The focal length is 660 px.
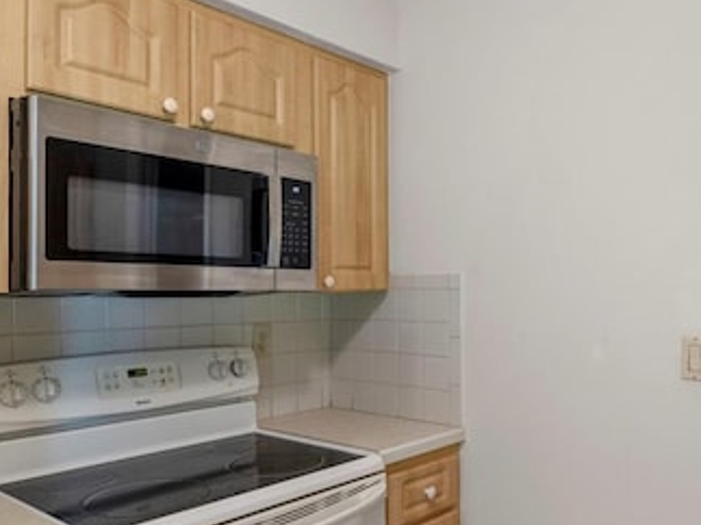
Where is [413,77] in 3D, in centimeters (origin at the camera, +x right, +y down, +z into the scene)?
(22, -61, 224)

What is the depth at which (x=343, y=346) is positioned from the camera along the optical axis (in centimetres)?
245

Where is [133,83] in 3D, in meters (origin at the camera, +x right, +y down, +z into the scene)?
(-0.49, -0.41, 1.68)

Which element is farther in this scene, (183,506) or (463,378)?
(463,378)

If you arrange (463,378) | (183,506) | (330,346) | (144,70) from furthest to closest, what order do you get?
(330,346), (463,378), (144,70), (183,506)

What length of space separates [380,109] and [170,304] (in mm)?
921

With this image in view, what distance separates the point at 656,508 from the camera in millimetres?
1573

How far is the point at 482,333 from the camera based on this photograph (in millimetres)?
2003

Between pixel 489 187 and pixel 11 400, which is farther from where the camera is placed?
pixel 489 187

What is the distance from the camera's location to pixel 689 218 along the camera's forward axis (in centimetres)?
154

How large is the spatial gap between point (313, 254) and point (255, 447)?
58 cm

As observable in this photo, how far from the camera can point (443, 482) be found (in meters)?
1.98

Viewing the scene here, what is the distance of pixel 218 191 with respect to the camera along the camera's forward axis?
1759mm

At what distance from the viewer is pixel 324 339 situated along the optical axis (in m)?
2.50

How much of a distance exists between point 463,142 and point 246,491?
120 centimetres

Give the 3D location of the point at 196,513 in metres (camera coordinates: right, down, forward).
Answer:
(-0.31, 0.51, 1.40)

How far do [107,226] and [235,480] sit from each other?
2.13ft

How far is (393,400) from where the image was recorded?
2268 mm

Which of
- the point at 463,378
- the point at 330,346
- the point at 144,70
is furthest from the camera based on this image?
the point at 330,346

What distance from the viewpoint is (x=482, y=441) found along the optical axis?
1.99 metres

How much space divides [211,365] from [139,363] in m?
0.22

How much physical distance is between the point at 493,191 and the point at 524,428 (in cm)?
72

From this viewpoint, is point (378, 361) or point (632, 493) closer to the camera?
point (632, 493)
